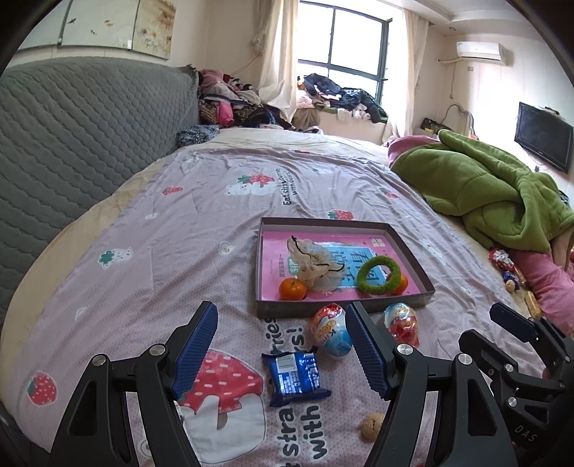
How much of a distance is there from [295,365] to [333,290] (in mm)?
156

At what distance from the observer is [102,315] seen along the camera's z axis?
24.2 centimetres

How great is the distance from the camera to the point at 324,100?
7.943 ft

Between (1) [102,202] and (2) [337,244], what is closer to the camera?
(2) [337,244]

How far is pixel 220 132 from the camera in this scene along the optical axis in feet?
4.761

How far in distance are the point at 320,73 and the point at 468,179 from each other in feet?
10.298

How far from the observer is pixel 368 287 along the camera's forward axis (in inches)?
12.82

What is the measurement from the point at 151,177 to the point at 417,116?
3306 millimetres

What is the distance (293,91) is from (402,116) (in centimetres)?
144.8

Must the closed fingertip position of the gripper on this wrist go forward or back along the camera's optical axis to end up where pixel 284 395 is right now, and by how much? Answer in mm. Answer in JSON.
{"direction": "forward", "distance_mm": 62}

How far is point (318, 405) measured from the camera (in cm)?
20.4

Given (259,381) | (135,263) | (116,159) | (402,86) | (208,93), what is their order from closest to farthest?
1. (259,381)
2. (135,263)
3. (116,159)
4. (208,93)
5. (402,86)

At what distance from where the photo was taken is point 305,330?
289mm

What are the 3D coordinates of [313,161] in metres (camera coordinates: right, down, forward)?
(0.126, -0.358, 0.883)

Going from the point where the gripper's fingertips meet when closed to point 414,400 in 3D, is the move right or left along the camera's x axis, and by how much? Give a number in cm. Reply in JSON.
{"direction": "right", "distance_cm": 4.1}

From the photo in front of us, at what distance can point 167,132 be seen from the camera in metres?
1.011

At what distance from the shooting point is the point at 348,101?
2.401m

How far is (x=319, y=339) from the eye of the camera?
0.242 m

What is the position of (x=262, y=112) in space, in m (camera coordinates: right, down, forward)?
(-0.187, -1.201, 1.734)

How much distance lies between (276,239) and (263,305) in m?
0.184

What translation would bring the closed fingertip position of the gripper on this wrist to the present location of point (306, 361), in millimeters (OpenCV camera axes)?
(26, 94, 95)

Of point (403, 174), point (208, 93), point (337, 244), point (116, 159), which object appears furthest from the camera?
point (208, 93)

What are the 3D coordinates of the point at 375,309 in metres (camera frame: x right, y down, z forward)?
(0.141, 0.098, 0.312)

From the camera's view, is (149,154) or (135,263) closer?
(135,263)

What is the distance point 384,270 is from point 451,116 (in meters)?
3.471

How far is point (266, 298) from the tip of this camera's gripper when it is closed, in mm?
201

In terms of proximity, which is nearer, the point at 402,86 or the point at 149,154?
the point at 149,154
